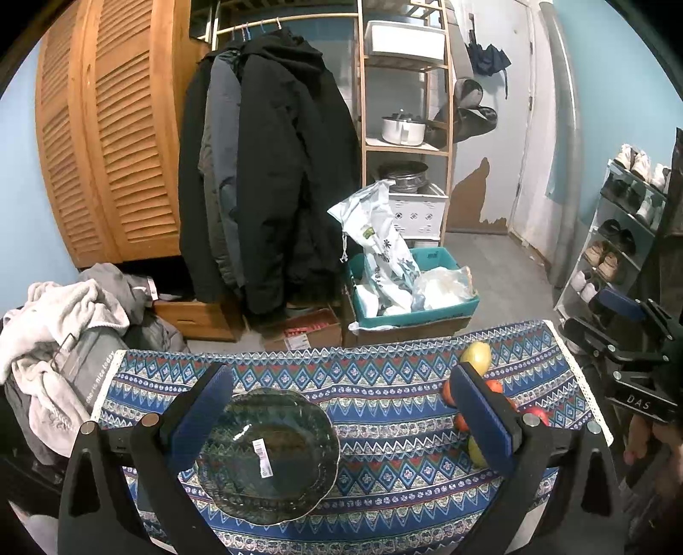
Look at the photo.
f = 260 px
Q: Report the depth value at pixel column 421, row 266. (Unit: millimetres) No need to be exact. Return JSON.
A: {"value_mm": 855}
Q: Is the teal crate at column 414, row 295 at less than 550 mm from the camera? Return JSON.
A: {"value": false}
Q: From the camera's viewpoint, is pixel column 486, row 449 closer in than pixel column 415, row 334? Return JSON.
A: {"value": true}
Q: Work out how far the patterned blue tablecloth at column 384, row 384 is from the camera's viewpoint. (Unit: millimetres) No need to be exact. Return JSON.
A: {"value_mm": 466}
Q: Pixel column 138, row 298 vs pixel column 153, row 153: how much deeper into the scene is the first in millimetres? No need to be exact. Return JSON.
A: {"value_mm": 200}
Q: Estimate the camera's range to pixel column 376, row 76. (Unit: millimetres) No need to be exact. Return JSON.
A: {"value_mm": 771}
